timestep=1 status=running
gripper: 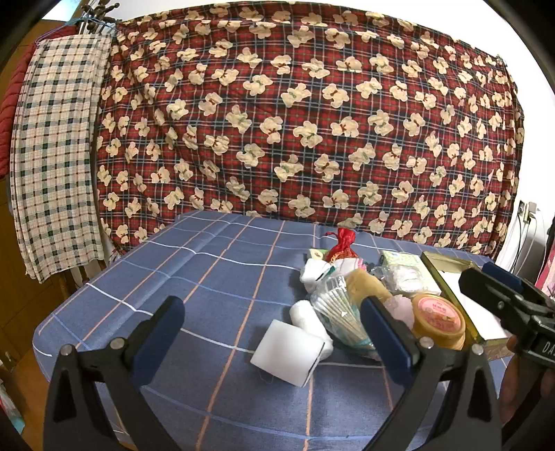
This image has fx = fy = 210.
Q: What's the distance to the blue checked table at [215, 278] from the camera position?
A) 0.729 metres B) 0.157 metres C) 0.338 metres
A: C) 0.338 metres
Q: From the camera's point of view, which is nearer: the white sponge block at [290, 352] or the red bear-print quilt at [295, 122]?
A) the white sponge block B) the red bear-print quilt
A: A) the white sponge block
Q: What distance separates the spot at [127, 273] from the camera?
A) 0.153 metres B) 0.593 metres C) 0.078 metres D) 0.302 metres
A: D) 0.302 metres
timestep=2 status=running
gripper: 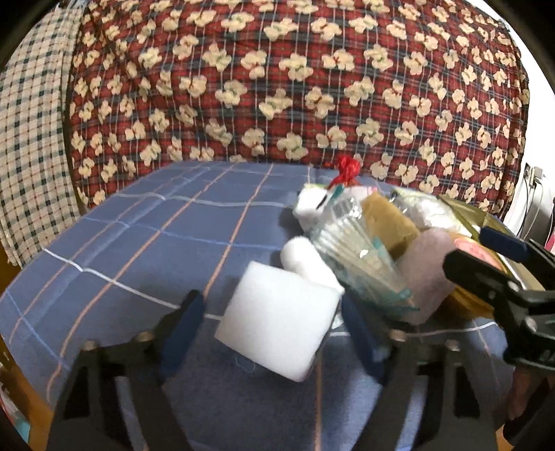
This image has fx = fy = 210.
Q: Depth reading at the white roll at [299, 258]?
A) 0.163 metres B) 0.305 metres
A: A) 0.163 metres
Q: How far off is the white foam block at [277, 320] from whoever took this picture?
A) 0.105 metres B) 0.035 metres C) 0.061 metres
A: A) 0.105 metres
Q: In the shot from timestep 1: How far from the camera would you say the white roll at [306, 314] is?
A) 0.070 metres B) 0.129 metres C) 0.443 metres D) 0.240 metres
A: D) 0.240 metres
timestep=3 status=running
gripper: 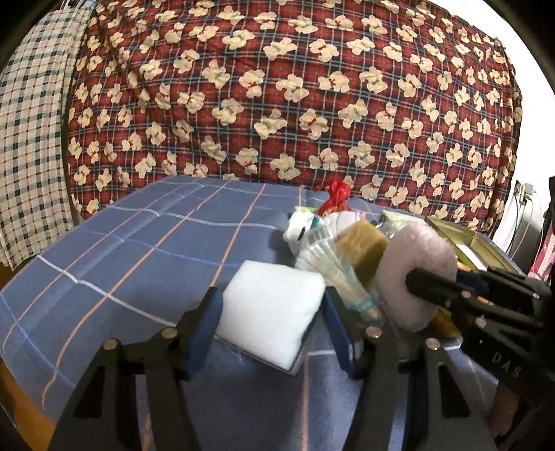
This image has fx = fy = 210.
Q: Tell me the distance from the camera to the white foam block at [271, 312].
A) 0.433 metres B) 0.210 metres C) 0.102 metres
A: C) 0.102 metres
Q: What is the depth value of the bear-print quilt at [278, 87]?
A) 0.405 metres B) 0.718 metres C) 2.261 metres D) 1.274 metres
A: A) 0.405 metres
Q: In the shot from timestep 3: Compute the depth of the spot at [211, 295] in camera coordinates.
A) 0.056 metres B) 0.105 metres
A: B) 0.105 metres
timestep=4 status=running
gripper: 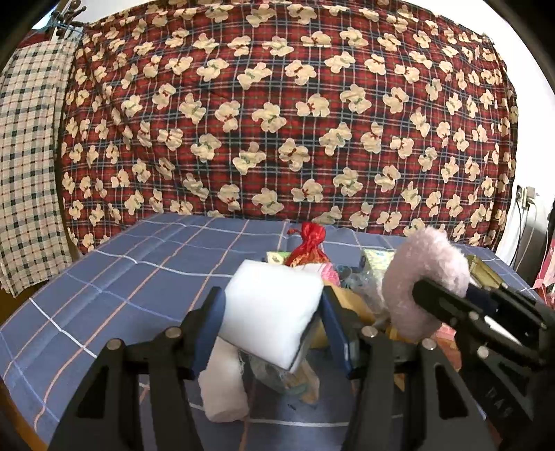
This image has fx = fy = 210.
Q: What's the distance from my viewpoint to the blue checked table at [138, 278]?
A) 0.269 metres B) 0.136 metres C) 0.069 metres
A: A) 0.269 metres
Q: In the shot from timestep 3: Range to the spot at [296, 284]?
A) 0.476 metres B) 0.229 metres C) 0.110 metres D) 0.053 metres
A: C) 0.110 metres
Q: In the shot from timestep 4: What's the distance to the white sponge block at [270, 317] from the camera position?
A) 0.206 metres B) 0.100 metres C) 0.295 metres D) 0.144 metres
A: B) 0.100 metres
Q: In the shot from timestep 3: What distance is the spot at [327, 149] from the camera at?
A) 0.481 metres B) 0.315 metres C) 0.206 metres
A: A) 0.481 metres
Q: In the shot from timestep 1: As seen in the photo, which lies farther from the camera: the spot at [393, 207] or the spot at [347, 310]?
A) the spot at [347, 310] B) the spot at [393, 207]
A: B) the spot at [393, 207]
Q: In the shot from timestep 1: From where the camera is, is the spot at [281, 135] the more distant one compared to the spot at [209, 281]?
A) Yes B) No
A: A) Yes
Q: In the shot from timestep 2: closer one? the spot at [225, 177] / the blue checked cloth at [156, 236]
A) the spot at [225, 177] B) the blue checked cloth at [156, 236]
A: B) the blue checked cloth at [156, 236]
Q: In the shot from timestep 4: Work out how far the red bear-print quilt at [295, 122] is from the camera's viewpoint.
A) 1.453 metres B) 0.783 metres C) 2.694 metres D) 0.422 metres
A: D) 0.422 metres
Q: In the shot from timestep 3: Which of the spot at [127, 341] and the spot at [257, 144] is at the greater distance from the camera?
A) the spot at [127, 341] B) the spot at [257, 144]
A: B) the spot at [257, 144]
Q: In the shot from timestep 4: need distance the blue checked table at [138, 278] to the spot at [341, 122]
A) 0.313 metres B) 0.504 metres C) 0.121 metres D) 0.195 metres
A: B) 0.504 metres
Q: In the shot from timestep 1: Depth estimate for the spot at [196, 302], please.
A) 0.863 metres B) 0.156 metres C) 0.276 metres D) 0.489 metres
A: C) 0.276 metres
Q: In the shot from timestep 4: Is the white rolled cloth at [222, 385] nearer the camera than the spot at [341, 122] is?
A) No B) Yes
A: B) Yes
